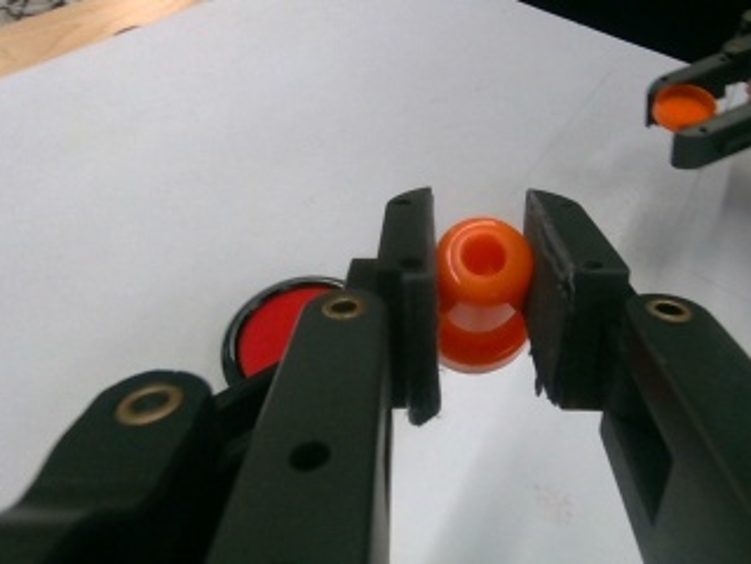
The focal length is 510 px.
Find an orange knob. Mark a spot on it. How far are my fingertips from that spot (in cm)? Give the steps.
Where the fingertips would meet: at (466, 260), depth ≈ 10.8 cm
Orange knob: at (482, 250), depth ≈ 10.0 cm
Ahead = object depth − fingertip depth = 10.0 − 10.8 = -0.8 cm
Right of the fingertips ≈ 0.3 cm
Down from the fingertips ≈ -0.2 cm
Total distance = √(ahead² + right² + down²) = √((-0.8)² + 0.3² + (-0.2)²) = 0.9 cm
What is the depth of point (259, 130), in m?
0.306
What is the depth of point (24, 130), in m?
0.279
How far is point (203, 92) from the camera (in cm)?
32.2
